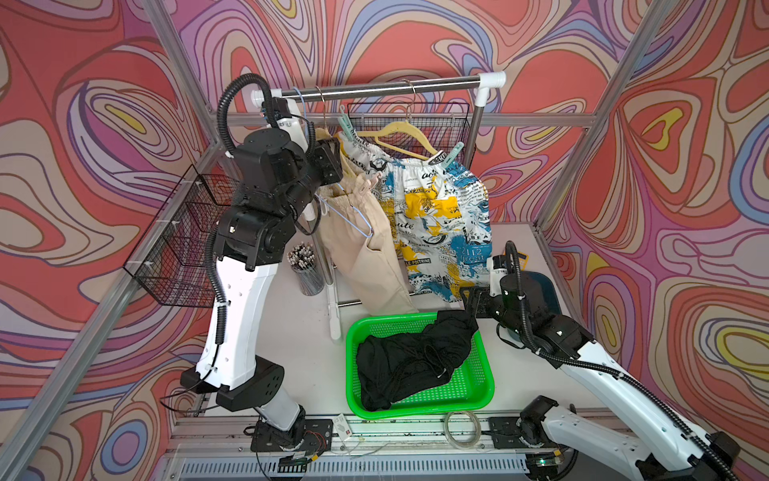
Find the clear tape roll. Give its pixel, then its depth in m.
(460, 445), 0.721 m
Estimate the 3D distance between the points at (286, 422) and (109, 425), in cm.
34.4
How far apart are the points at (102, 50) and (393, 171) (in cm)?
61.9
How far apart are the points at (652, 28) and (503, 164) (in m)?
0.468
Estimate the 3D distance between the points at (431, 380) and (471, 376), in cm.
12.2
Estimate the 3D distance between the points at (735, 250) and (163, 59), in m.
1.338
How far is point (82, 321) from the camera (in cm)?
54.0
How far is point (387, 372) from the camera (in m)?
0.807
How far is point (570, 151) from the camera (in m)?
1.010
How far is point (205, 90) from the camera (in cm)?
84.9
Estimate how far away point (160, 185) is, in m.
0.725
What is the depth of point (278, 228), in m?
0.380
